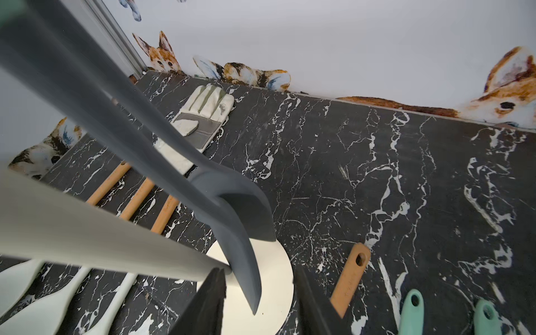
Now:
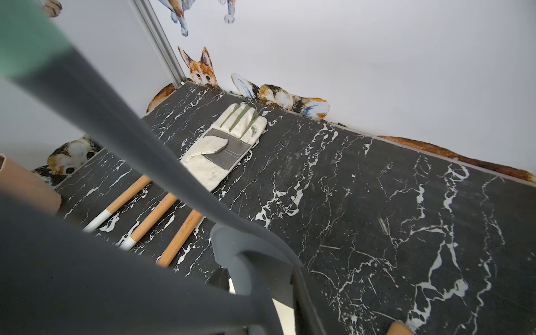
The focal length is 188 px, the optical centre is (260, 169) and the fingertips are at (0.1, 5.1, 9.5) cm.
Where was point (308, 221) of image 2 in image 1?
[280, 180]
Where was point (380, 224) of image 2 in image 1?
[341, 171]
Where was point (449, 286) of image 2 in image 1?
[396, 209]
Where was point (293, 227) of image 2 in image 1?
[267, 188]
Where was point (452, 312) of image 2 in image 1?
[398, 228]
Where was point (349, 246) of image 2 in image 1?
[316, 194]
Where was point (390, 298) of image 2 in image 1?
[352, 227]
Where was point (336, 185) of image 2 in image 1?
[302, 146]
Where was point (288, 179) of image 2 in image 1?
[259, 148]
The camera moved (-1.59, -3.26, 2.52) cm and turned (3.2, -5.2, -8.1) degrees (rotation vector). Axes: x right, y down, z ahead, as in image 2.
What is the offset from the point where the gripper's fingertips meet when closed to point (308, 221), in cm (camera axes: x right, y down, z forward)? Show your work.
Same point in image 1: (280, 180)
Lens distortion: small, but non-square pixels can throw off triangulation
Estimated depth ~ 29.5 cm
Right of the camera ~ 7.6 cm
Down from the camera ~ 7.6 cm
Offset = (right, down, depth) - fingertips = (7.6, 7.6, 29.5) - (0.1, 5.1, 9.5) = (7.5, 2.5, 20.0) cm
Would the fingertips close on that exact spot? no
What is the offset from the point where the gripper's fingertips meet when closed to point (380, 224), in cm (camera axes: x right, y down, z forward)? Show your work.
Same point in image 1: (341, 171)
Lens distortion: small, but non-square pixels can throw off triangulation
Estimated depth ~ 27.3 cm
Right of the camera ~ 17.6 cm
Down from the camera ~ 7.5 cm
Offset = (right, down, depth) - fingertips = (17.6, 7.5, 27.3) - (0.1, 5.1, 9.5) = (17.5, 2.4, 17.8) cm
Would the fingertips close on that exact spot? no
